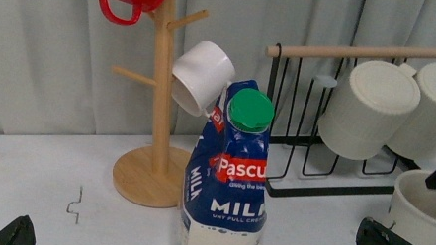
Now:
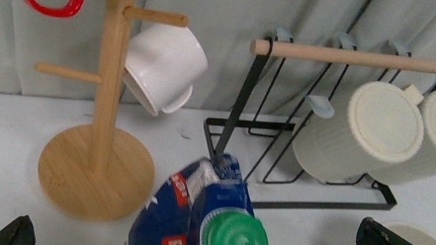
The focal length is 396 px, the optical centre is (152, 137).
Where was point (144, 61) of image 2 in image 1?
[188, 70]
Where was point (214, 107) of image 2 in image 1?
hidden
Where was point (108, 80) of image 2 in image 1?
[161, 83]
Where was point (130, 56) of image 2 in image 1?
[177, 66]
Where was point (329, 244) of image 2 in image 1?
[374, 218]
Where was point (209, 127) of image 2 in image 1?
hidden
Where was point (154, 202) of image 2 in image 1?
[201, 138]
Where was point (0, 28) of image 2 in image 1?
[82, 73]
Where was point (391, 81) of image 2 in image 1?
hidden
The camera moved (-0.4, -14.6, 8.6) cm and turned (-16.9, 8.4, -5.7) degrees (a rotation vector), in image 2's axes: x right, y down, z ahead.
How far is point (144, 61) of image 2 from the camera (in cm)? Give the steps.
Same point in image 1: (188, 70)
Lens distortion: small
Without the rotation = (188, 70) rotated by (16.9, -8.4, 5.7) degrees = (144, -58)
Parallax in y = -58 - 61 = -119 px
Pixels from centre = -58 - 137 = -195 px
Depth = (focal length · move down - pixels from centre · move ahead) / parallax = (396 · (-14.6) - (-195) · 8.6) / (-119) = (-5781.6 - (-1677)) / (-119) = -4104.6 / (-119) = 34.5 cm
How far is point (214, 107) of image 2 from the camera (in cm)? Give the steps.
Same point in image 1: hidden, so can't triangulate
Estimated depth ≈ 53.6 cm
